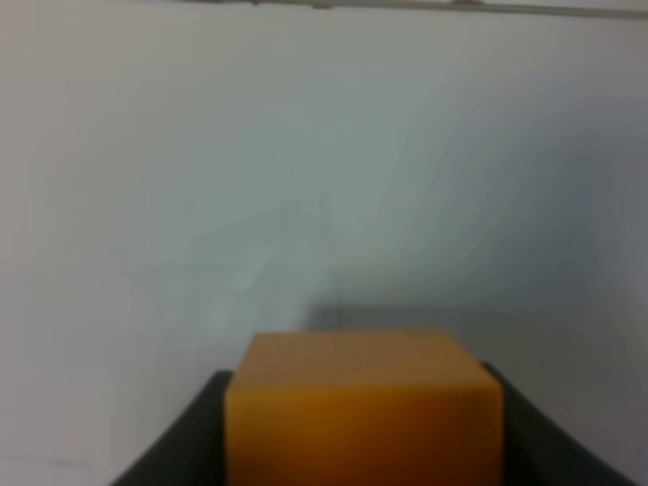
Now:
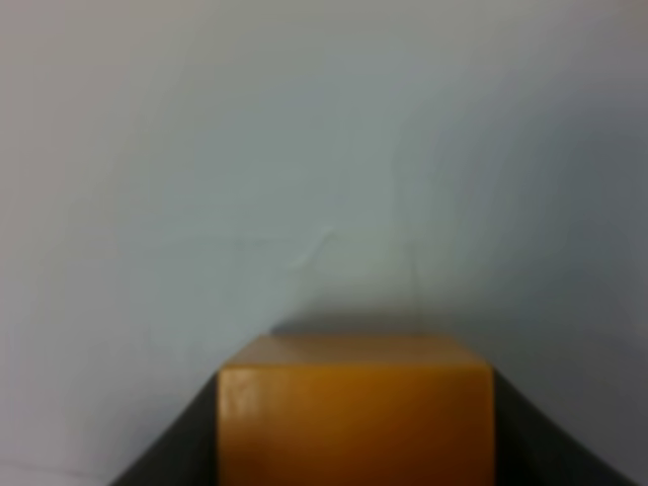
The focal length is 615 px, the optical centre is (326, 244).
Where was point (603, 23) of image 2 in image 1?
[485, 97]
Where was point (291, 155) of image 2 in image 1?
[242, 202]
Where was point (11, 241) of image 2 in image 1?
[11, 275]
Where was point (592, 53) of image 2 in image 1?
[476, 121]
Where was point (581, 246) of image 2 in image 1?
[471, 273]
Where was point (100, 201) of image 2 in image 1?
[85, 241]
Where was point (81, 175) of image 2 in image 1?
[69, 220]
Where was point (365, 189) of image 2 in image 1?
[301, 229]
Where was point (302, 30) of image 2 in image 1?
[249, 102]
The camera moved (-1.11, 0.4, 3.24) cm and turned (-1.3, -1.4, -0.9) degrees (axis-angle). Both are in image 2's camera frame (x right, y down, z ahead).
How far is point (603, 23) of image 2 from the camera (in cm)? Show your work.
Match in image 1: (485, 97)
Lens distortion: small
With the camera's turn undone = (485, 97) rotated by (1.3, 1.4, 0.9) degrees = (505, 84)
Disparity in x = 505 - 603 = -98 px
Pixels from centre = 505 - 326 = 179 px
Depth = (focal length · move right - pixels from centre · move ahead) / disparity = (615 · (-1.11) - 179 · 3.24) / (-98) = (-682.65 - 579.96) / (-98) = -1262.61 / (-98) = 12.9 cm
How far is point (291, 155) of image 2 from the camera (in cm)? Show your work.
Match in image 1: (242, 202)
Lens distortion: small
With the camera's turn undone = (242, 202) rotated by (1.3, 1.4, 0.9) degrees = (258, 187)
Disparity in x = 258 - 291 = -33 px
Pixels from centre = 258 - 326 = -68 px
Depth = (focal length · move right - pixels from centre · move ahead) / disparity = (615 · (-1.11) - (-68) · 3.24) / (-33) = (-682.65 - (-220.32)) / (-33) = -462.33 / (-33) = 14.0 cm
